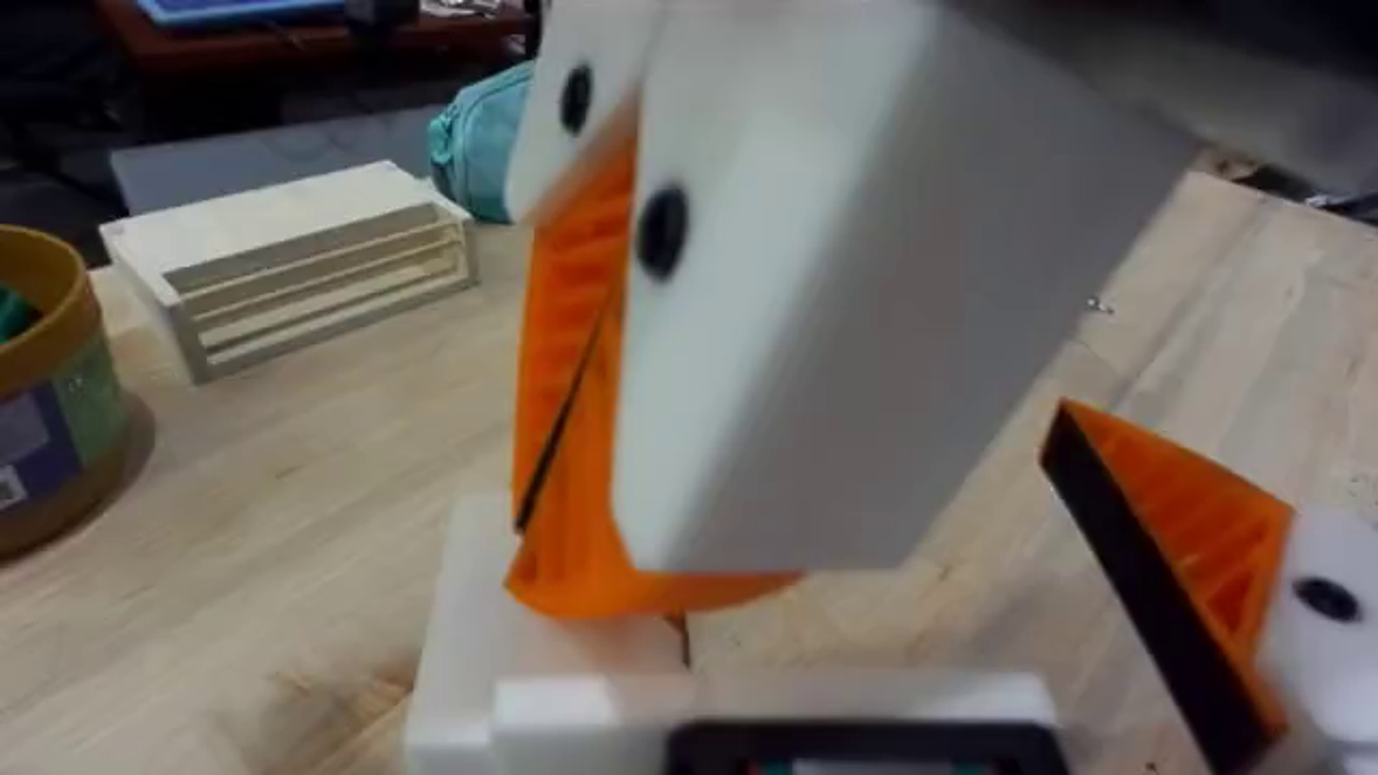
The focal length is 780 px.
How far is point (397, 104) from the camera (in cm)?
147.0
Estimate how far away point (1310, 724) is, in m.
0.088
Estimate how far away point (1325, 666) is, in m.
0.090
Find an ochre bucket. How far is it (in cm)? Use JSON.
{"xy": [65, 410], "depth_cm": 32.2}
